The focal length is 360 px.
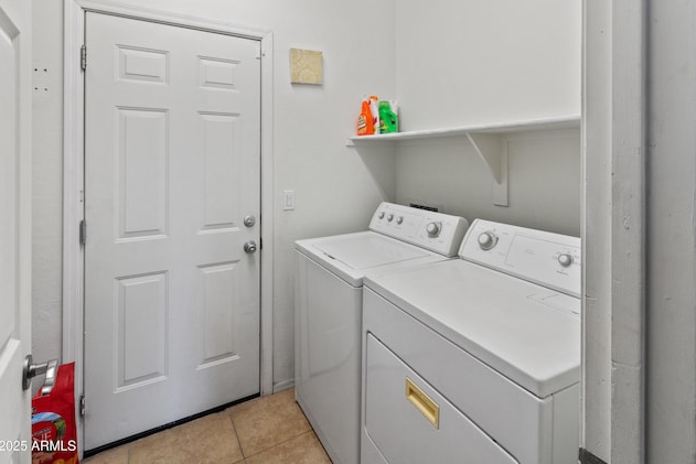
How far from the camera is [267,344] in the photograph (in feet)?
7.09

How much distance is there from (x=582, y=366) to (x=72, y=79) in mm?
2058

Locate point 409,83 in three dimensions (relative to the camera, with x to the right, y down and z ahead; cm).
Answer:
(39, -94, 231)

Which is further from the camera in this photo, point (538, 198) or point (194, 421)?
point (194, 421)

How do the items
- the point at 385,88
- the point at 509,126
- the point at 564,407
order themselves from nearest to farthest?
1. the point at 564,407
2. the point at 509,126
3. the point at 385,88

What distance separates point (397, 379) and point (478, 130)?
42.9 inches

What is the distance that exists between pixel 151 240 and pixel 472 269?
1542 millimetres

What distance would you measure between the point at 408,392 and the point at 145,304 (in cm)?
142

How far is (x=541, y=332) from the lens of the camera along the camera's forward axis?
94 centimetres

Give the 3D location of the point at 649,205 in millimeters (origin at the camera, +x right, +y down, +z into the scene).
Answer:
(303, -27, 365)

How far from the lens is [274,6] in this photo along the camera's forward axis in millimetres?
2023

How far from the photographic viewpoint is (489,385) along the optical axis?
2.80 feet

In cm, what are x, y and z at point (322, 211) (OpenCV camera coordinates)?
(-16, -13, 227)

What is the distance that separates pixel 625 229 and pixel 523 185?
4.58 ft

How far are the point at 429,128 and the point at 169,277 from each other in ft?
5.46

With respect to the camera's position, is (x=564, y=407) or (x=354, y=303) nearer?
(x=564, y=407)

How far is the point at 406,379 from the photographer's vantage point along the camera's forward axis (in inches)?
45.0

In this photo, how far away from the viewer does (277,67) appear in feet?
6.74

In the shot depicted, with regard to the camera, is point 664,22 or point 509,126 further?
point 509,126

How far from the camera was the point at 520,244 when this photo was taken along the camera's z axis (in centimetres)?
141

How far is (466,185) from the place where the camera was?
77.2 inches

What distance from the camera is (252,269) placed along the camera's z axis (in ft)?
6.90

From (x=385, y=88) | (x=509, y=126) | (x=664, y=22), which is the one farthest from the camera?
(x=385, y=88)
